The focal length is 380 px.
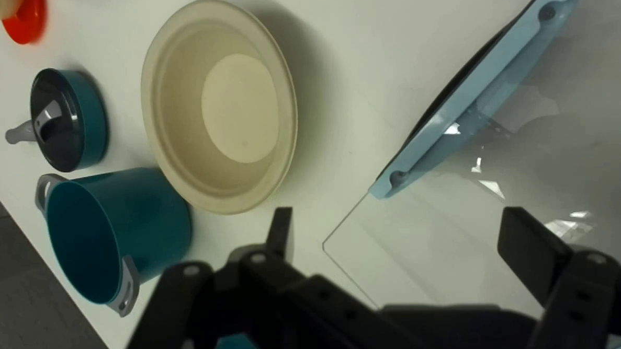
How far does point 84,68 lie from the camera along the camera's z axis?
0.430m

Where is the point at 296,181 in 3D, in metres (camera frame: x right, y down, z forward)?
(-0.011, 0.005, 0.305)

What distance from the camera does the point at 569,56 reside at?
194 millimetres

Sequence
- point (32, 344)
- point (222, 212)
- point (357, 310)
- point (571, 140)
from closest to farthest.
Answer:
point (357, 310)
point (571, 140)
point (222, 212)
point (32, 344)

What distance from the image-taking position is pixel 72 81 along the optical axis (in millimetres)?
406

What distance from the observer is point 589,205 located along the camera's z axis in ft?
0.669

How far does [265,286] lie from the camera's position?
10.3 cm

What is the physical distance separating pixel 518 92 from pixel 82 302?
0.592m

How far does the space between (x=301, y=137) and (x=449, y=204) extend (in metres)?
0.118

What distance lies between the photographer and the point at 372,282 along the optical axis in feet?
0.945

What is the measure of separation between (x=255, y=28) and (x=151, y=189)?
7.40 inches

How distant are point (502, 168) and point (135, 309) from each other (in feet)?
1.473

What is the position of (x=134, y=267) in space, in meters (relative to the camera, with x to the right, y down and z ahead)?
(-0.144, 0.076, 0.318)

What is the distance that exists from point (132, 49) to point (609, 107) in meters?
0.387

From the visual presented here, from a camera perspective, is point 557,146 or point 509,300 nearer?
point 557,146

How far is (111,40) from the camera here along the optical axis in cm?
39.4

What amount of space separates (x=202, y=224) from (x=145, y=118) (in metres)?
0.113

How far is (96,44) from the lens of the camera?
41.0 centimetres

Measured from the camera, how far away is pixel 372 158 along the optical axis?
0.266 metres

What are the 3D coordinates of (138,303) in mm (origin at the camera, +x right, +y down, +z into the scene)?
(-207, 156, 470)

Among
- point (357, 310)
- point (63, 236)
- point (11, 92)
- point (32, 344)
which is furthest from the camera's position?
point (32, 344)

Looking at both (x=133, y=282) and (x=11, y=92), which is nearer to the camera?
(x=133, y=282)
